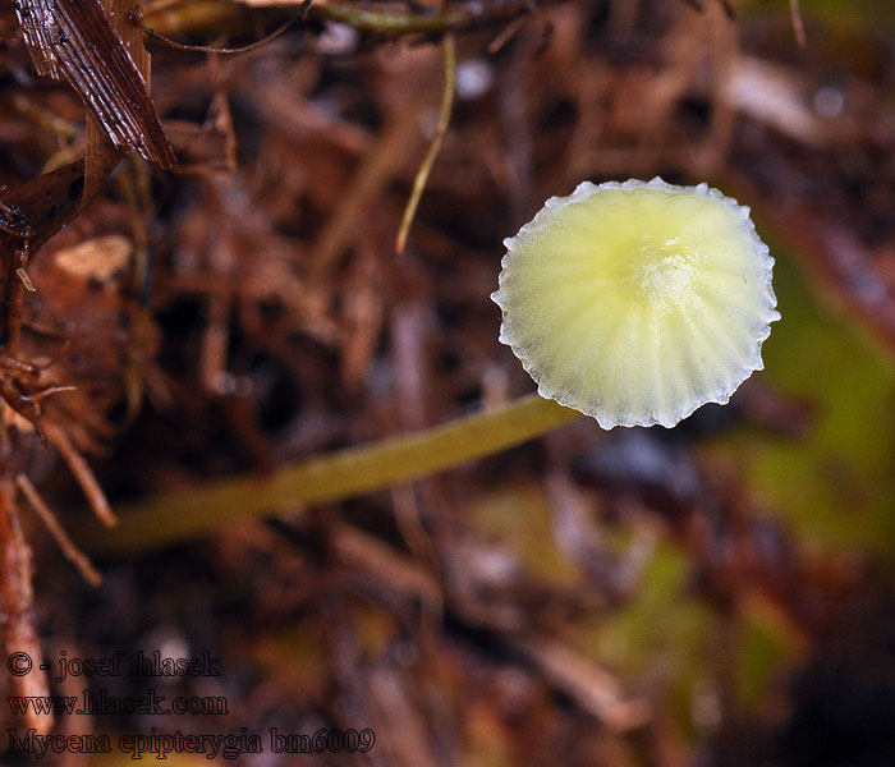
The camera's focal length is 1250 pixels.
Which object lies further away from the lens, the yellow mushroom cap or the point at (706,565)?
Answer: point at (706,565)
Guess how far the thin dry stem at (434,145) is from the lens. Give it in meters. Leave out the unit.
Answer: 0.049
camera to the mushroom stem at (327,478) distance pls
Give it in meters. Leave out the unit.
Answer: 0.055
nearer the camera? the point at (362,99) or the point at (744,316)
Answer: point at (744,316)
